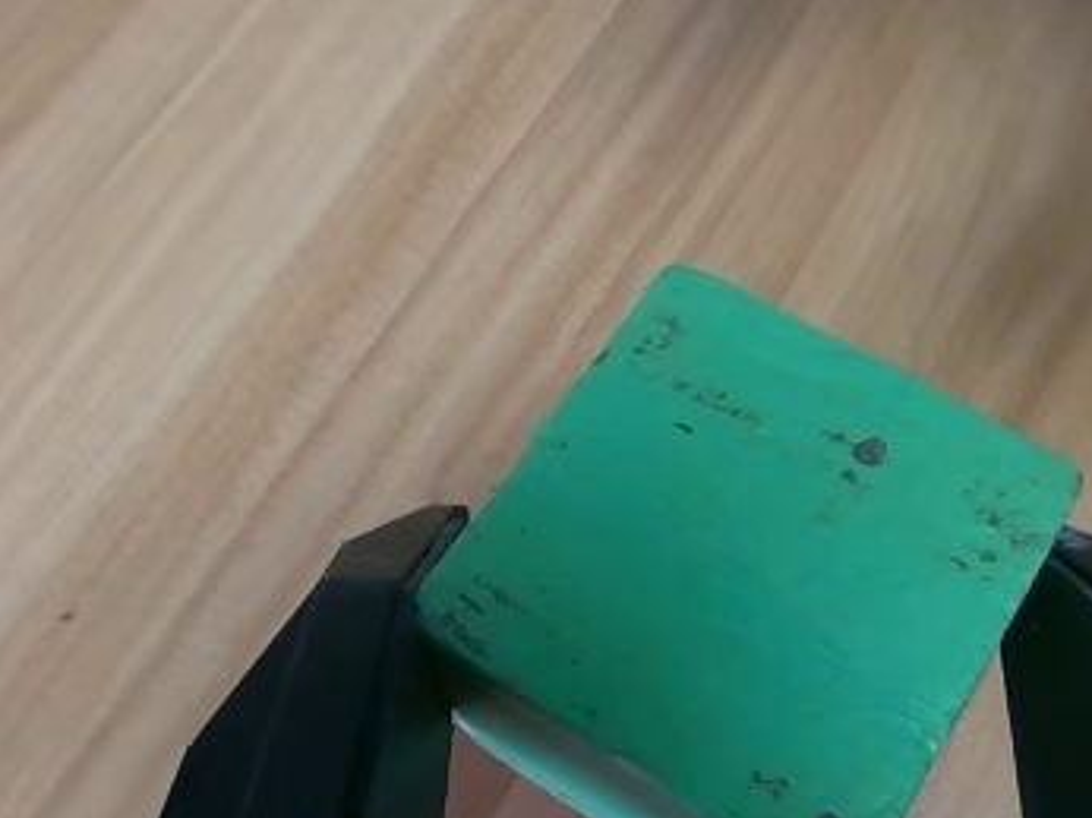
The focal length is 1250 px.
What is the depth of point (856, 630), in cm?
9.5
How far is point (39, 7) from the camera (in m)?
0.244
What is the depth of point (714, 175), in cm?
23.6
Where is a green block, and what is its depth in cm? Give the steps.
Location: (727, 604)
Edge pixels: (514, 467), (956, 720)
Span in pixels = sqrt((956 - 514)**2 + (720 - 467)**2) = 509 px
True span ~ 4.0 cm
Depth = focal length * true span / span in pixels = 1250 * 4.0 / 509 = 9.8 cm
